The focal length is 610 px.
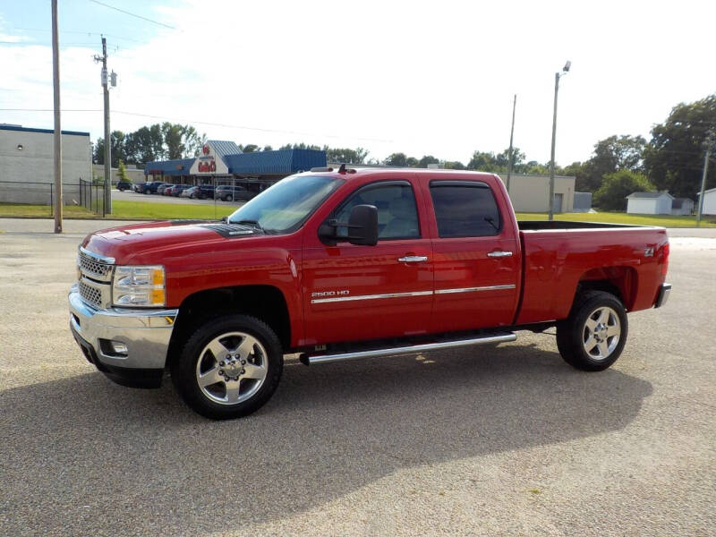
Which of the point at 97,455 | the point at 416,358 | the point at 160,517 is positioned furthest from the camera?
the point at 416,358

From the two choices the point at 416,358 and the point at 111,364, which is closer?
the point at 111,364

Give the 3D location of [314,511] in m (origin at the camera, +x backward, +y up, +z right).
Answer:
(-3.41, -1.36, -0.24)

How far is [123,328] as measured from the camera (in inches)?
171

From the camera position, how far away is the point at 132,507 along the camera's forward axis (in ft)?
11.1

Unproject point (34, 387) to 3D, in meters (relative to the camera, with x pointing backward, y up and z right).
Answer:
(-5.24, -1.03, -2.79)

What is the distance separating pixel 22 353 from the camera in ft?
20.5

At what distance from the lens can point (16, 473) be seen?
3727 mm

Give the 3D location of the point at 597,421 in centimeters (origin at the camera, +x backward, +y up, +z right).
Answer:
(-488, -123, 193)

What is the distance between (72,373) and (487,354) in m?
4.34

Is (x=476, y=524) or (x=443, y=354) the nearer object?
(x=476, y=524)

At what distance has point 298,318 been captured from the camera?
4.86 metres

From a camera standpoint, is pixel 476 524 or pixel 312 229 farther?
pixel 312 229

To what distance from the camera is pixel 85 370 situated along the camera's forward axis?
19.0ft

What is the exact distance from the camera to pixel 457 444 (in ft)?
14.3

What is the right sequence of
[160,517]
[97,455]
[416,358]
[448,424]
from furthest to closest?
[416,358], [448,424], [97,455], [160,517]

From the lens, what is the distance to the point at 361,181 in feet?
17.3

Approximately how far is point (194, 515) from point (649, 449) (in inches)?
125

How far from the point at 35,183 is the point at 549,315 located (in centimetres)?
3931

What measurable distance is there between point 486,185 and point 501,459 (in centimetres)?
277

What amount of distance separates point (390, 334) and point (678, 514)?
2.53 meters

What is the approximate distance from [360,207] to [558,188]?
6886 cm

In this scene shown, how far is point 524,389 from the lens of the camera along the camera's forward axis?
568 cm
